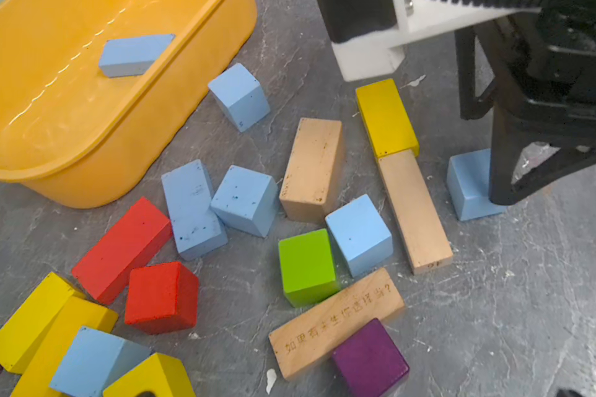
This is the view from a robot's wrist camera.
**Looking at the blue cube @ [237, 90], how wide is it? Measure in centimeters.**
3.2 centimeters

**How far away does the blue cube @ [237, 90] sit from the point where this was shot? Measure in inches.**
11.9 inches

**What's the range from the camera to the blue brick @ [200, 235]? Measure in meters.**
0.265 meters

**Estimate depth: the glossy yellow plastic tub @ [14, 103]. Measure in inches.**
13.3 inches

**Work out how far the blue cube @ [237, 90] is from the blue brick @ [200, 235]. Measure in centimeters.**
10.0 centimeters

